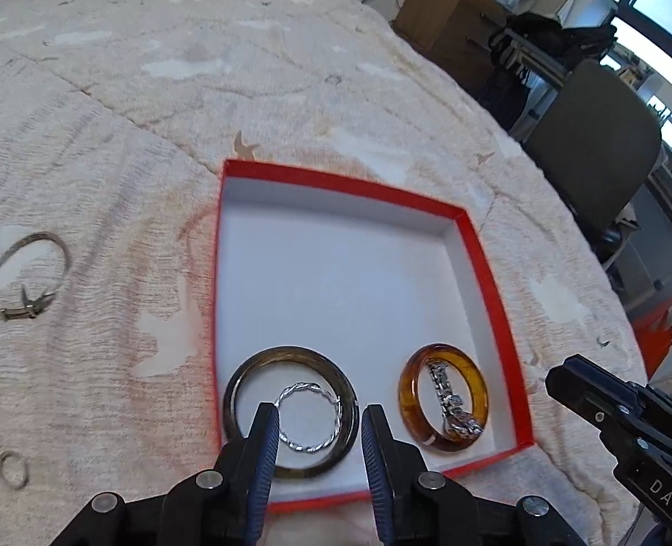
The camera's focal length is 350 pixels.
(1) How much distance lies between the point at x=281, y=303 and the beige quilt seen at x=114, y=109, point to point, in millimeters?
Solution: The distance of the point at x=281, y=303 from the beige quilt seen at x=114, y=109 is about 275 mm.
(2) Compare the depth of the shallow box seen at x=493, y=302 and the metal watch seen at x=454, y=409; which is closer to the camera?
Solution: Comparing the shallow box seen at x=493, y=302 with the metal watch seen at x=454, y=409, the nearer to the camera is the metal watch.
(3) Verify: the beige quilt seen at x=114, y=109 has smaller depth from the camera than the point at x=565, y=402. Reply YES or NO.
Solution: NO
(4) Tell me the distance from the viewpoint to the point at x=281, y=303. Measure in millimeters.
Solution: The depth of the point at x=281, y=303 is 216 mm.
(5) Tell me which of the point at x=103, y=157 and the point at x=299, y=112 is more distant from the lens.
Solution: Of the point at x=103, y=157 and the point at x=299, y=112, the more remote from the camera is the point at x=299, y=112.
